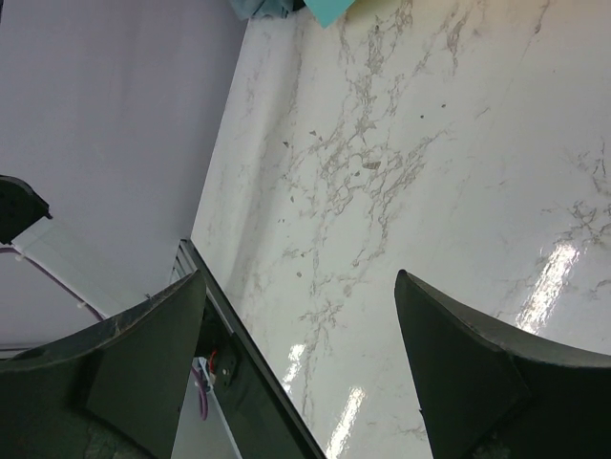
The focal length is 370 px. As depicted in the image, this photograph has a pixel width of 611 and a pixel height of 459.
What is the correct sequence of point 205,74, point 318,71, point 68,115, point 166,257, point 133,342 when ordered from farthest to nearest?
point 166,257
point 205,74
point 68,115
point 318,71
point 133,342

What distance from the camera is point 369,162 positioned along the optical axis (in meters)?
0.395

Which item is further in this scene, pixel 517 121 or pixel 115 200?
pixel 115 200

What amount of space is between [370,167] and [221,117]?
0.525m

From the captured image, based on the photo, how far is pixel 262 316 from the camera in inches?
21.21

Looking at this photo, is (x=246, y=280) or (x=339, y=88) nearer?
(x=339, y=88)

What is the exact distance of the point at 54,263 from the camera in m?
0.472

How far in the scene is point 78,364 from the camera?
6.7 cm

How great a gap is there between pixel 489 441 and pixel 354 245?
32.5cm

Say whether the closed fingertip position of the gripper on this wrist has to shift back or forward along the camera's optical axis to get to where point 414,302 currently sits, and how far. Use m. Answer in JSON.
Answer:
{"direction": "back", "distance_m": 0.024}

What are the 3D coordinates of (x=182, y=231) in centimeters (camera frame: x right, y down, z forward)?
(-28.5, 0.3, 88.1)

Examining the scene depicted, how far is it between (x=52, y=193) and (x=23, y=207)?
1.025ft

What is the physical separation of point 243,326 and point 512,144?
0.460m

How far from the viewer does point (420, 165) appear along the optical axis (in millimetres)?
340

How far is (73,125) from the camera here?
687 millimetres

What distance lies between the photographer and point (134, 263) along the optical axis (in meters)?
0.852

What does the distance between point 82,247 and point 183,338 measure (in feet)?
1.500

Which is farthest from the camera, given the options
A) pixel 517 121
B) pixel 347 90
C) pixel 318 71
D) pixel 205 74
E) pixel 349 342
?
pixel 205 74

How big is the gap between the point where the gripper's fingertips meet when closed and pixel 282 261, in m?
0.365

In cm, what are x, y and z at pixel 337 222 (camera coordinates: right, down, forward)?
(3.8, -0.9, 42.6)

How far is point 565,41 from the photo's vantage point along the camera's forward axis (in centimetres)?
25.3

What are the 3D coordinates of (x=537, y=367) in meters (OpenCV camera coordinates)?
(0.038, 0.022, 0.060)

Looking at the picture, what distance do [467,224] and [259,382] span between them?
366mm

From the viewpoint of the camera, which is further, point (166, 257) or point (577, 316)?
point (166, 257)

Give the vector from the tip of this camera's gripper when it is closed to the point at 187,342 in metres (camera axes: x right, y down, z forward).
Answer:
(-0.037, 0.017, -0.023)

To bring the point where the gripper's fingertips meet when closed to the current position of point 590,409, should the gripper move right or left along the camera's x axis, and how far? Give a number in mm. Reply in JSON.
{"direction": "right", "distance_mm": 42}

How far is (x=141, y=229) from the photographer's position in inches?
32.69
